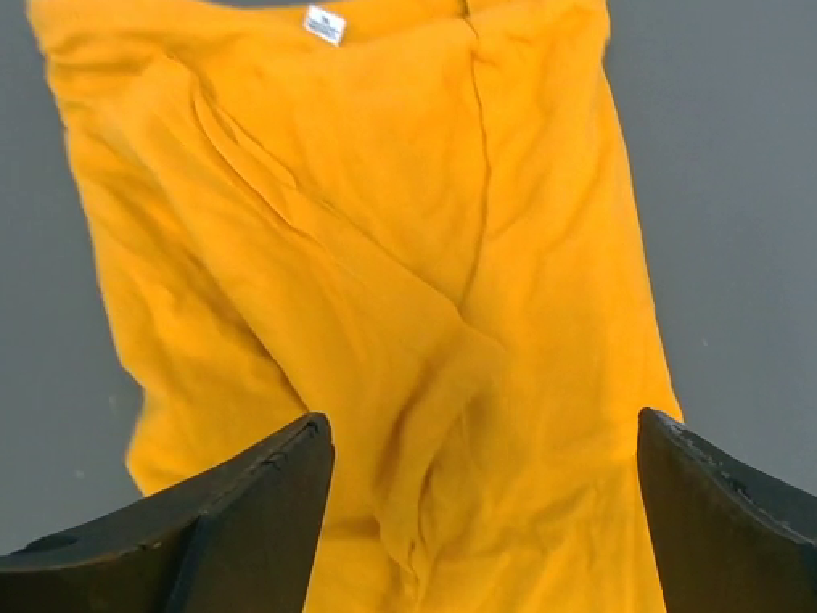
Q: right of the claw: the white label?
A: No.
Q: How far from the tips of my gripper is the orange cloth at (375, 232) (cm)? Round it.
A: 9 centimeters.
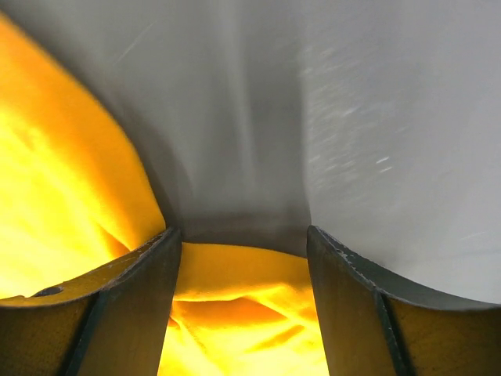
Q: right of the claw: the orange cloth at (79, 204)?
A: No.
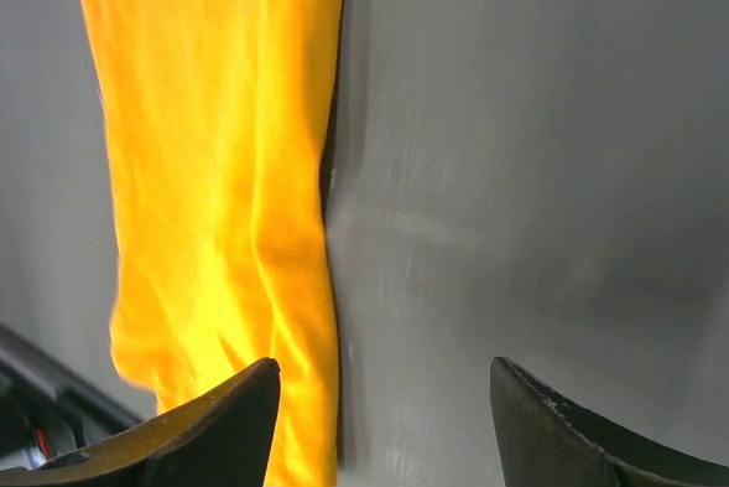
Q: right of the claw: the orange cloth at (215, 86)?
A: No.
